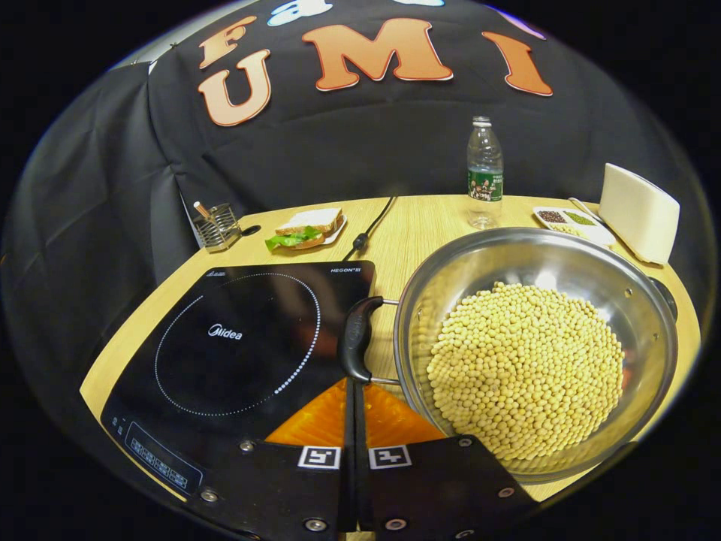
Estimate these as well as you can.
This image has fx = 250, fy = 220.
What's the camera's distance to the black induction cooktop @ (230,346), in centimeters? A rough figure will do.

18

Which is farther away in this picture, the spot at pixel (215,243) or the spot at pixel (257,307)?

spot at pixel (215,243)

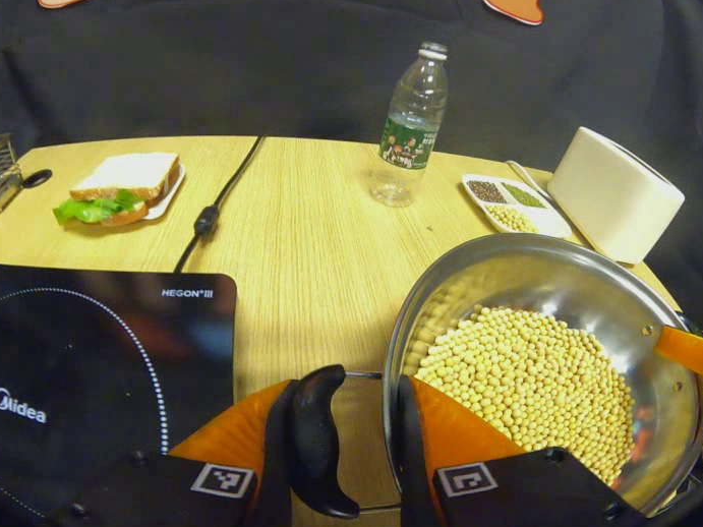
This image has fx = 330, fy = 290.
What's the camera's distance to the plate @ (165,201), in centimeters? A rough figure will do.

32

Which is farther away in this picture, the spot at pixel (221,201) or the steel pot @ (567,282)?

spot at pixel (221,201)

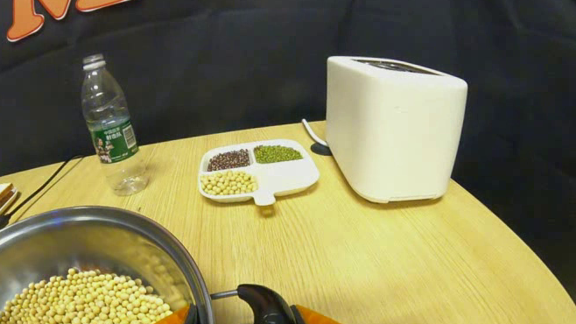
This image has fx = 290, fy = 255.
What's the camera's distance to the shiny silver steel pot @ (30,262), in centimeters? A rough figure will do.

15

Which is farther away in this picture, the spot at pixel (48,101) or the spot at pixel (149,214)?

spot at pixel (48,101)

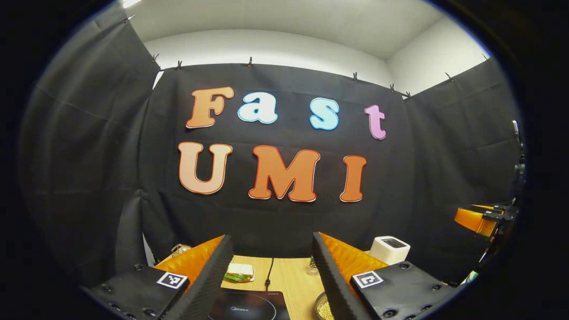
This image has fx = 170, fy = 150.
What's the camera's distance to the spot at pixel (271,277), in centimeters? A rough figure will do.

60

Which is farther away in this picture, the spot at pixel (403,130) or the white toaster @ (390,249)?

spot at pixel (403,130)

